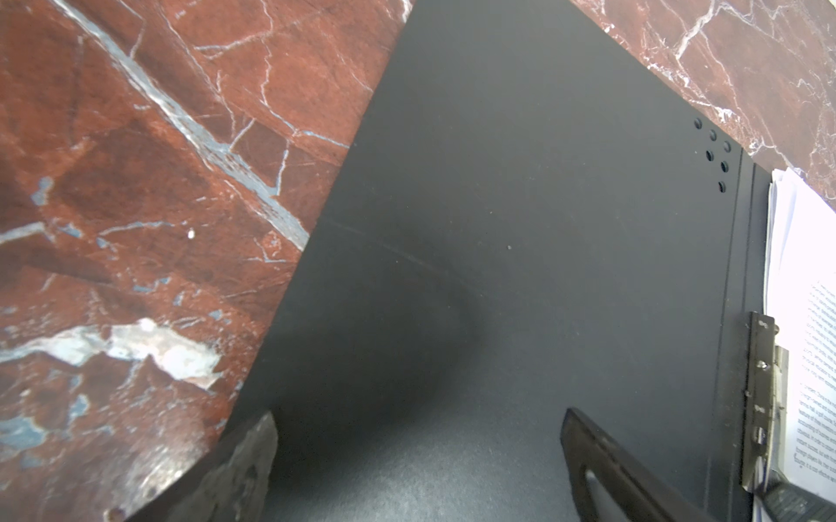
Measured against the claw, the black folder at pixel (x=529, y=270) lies right.
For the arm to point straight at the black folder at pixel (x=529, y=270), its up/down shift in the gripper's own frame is 2 centimetres up.
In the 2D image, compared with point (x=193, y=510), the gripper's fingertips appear higher.
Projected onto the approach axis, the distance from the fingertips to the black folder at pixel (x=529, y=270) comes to 6 centimetres.
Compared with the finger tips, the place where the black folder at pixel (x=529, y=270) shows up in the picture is higher.
